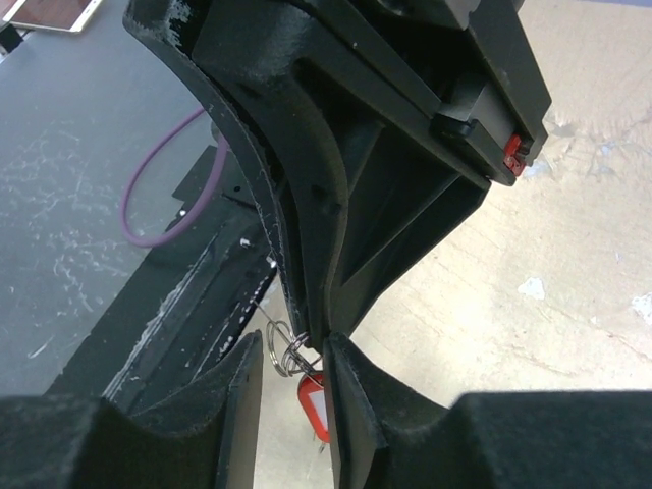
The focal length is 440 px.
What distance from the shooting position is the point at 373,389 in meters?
0.09

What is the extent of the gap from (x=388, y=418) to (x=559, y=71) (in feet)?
1.48

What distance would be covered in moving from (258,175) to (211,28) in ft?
0.16

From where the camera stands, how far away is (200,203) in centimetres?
39.2

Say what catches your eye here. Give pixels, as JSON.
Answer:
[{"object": "keys", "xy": [311, 400]}]

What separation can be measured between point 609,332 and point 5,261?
49.9 cm

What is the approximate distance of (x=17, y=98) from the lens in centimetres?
51.9

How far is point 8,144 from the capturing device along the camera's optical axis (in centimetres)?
47.8

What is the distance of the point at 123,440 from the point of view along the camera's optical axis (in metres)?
0.04

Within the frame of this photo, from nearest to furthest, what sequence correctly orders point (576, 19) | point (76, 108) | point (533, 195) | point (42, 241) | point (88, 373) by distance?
point (88, 373)
point (533, 195)
point (42, 241)
point (576, 19)
point (76, 108)

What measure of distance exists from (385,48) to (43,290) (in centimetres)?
39.8

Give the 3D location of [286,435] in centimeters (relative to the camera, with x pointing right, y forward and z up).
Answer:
(-2.7, 29.4, -12.9)

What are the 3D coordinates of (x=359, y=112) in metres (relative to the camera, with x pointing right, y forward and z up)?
(0.007, 0.092, 0.027)

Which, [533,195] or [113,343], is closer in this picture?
[113,343]

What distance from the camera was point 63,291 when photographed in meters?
0.37

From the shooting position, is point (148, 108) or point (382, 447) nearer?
point (382, 447)

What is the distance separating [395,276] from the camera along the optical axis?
6.07 inches

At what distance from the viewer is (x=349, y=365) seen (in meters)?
0.11
